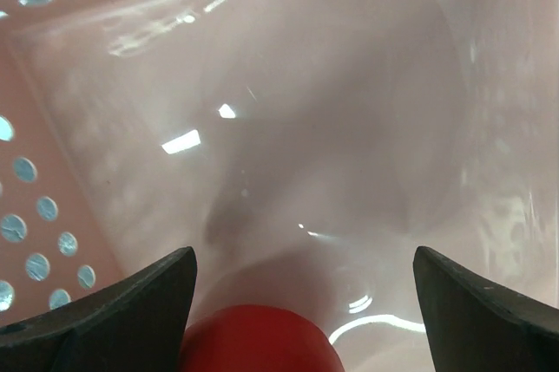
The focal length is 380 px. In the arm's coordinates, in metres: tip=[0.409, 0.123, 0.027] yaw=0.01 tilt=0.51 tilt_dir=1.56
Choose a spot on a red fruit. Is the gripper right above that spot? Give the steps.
Red fruit: at (257, 360)
Going straight down, the gripper lands at: (304, 243)
Error right in the picture ≈ -0.016 m
Error up in the picture ≈ -0.020 m
Picture right, in the arm's axes = (cos(yaw), sin(yaw)) = (cos(0.01), sin(0.01)) = (1.000, 0.010)
Picture up, in the arm's axes = (-sin(yaw), cos(yaw)) = (-0.010, 1.000)
Move = error right * picture right + error up * picture up = -0.016 * (1.000, 0.010) + (-0.020) * (-0.010, 1.000) = (-0.016, -0.020) m
New position = tip + move = (0.409, 0.123) + (-0.016, -0.020) = (0.393, 0.103) m
Distance to move = sqrt((-0.016)^2 + (-0.020)^2) = 0.026 m
Lined up (within 0.02 m)? 0.026 >= 0.02, so no
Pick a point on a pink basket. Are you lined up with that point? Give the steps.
Pink basket: at (23, 216)
Going straight down, the gripper lands at: (304, 243)
Error right in the picture ≈ -0.092 m
Error up in the picture ≈ 0.026 m
Picture right, in the arm's axes = (cos(yaw), sin(yaw)) = (cos(0.01), sin(0.01)) = (1.000, 0.010)
Picture up, in the arm's axes = (-sin(yaw), cos(yaw)) = (-0.010, 1.000)
Move = error right * picture right + error up * picture up = -0.092 * (1.000, 0.010) + 0.026 * (-0.010, 1.000) = (-0.092, 0.025) m
New position = tip + move = (0.409, 0.123) + (-0.092, 0.025) = (0.317, 0.148) m
Distance to move = sqrt((-0.092)^2 + 0.025^2) = 0.095 m
Lined up (within 0.02 m)? 0.095 >= 0.02, so no
